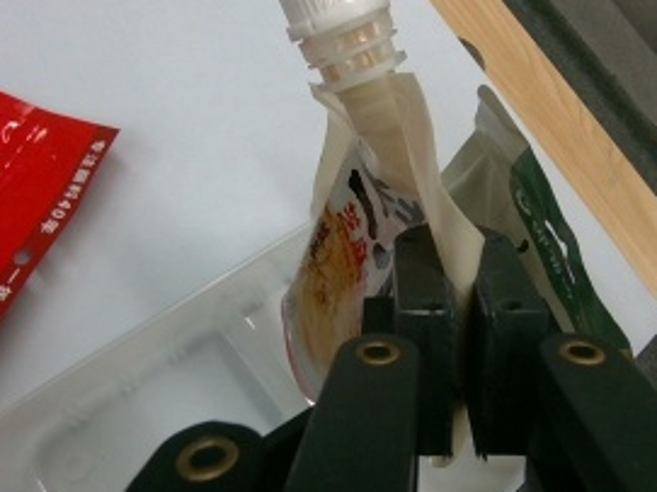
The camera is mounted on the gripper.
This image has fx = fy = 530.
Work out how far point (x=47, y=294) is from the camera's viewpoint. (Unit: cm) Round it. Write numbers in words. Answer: Twenty-eight centimetres.
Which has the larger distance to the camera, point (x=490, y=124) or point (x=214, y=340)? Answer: Point (x=214, y=340).
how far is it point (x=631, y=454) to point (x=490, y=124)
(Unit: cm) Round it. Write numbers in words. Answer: Sixteen centimetres.
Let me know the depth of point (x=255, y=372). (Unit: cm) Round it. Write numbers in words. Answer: Twenty-nine centimetres.
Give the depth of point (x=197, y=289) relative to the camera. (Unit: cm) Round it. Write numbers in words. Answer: Twenty-nine centimetres.
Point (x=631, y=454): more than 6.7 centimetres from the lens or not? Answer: No.
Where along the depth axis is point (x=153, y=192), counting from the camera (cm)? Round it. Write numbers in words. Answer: Thirty-one centimetres.
